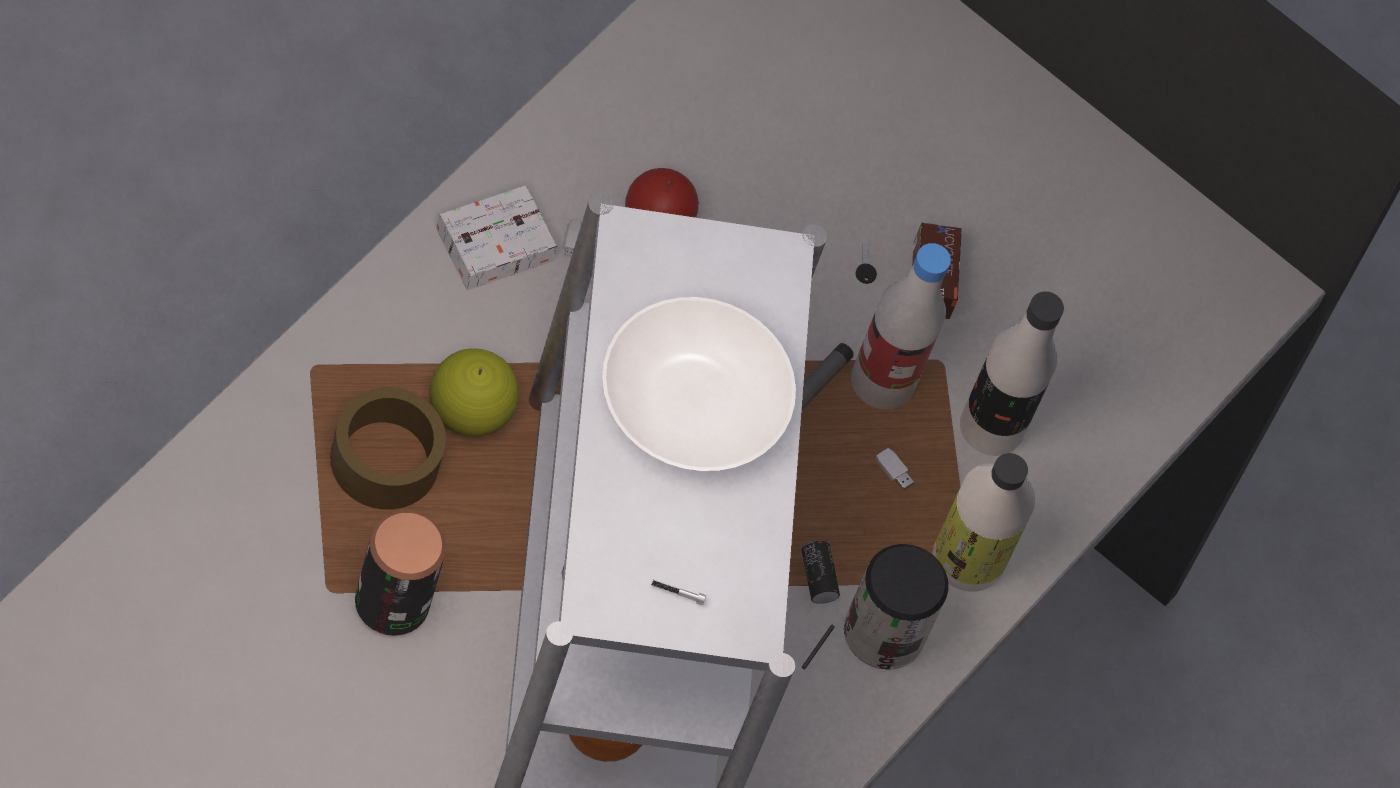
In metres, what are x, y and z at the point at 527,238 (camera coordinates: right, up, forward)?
(-0.156, 0.141, 5.229)

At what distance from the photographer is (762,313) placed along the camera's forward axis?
4.848 metres

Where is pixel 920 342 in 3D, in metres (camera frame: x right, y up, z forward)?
(0.196, 0.046, 5.130)

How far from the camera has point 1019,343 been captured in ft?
16.705

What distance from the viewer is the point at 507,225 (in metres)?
5.232

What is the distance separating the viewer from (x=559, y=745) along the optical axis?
5.016 metres

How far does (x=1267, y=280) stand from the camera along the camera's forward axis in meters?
5.373

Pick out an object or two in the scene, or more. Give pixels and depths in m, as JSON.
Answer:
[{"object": "bowl", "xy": [699, 384], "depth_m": 4.802}, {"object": "can", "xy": [895, 606], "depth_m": 5.027}]

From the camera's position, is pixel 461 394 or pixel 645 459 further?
pixel 461 394

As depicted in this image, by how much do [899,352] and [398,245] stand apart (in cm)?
47.0

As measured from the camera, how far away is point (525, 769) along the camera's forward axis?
4900mm

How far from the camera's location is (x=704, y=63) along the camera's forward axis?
17.651ft

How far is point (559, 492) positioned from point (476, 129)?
3.985 feet

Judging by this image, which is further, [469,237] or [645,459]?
[469,237]

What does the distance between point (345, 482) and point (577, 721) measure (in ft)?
1.275

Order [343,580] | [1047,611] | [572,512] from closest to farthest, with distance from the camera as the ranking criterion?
[572,512], [343,580], [1047,611]

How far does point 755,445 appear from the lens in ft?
15.634

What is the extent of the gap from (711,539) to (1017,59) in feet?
2.859
